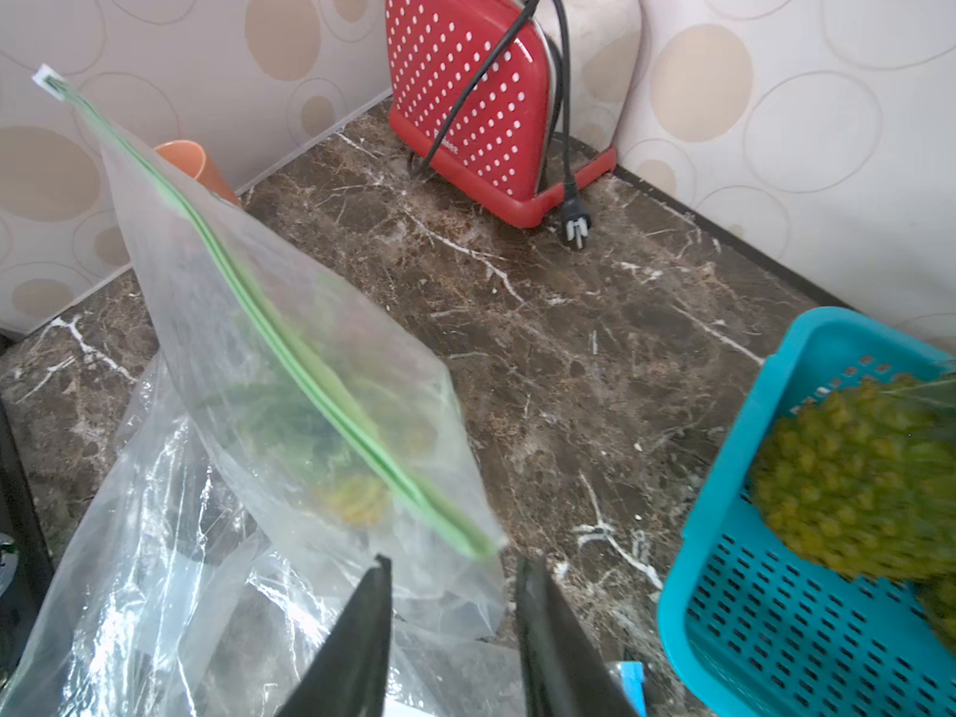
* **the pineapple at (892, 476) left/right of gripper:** Right
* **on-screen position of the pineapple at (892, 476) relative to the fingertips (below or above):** Above
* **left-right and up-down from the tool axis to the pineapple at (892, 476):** 23.8 cm right, 6.4 cm down
